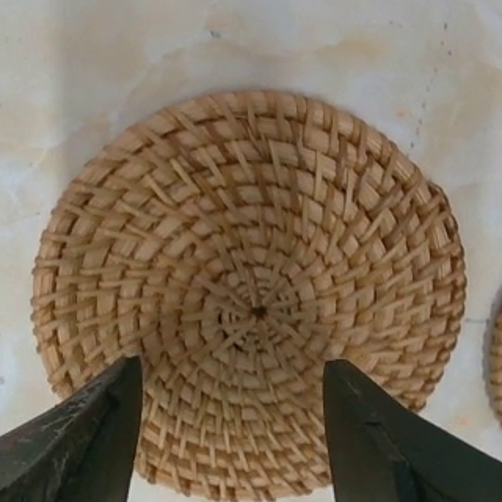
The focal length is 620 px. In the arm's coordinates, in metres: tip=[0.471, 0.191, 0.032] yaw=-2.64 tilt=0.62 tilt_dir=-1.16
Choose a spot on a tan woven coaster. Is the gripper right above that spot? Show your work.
Tan woven coaster: at (251, 276)
Spot straight below the gripper: (231, 354)
Gap right in the picture ~ 0.004 m
Gap up in the picture ~ 0.020 m
Picture right, in the arm's axes = (cos(yaw), sin(yaw)) = (cos(-2.64), sin(-2.64)) = (-0.877, -0.481)
Picture up, in the arm's axes = (-sin(yaw), cos(yaw)) = (0.481, -0.877)
Move = gap right * picture right + gap up * picture up = 0.004 * (-0.877, -0.481) + 0.020 * (0.481, -0.877) = (0.006, -0.019) m
Target = tip + move = (0.471, 0.191) + (0.006, -0.019) = (0.477, 0.172) m
Distance to move = sqrt(0.006**2 + (-0.019)**2) = 0.01992 m
Lined up (within 0.02 m)? 0.01992 < 0.02, so yes
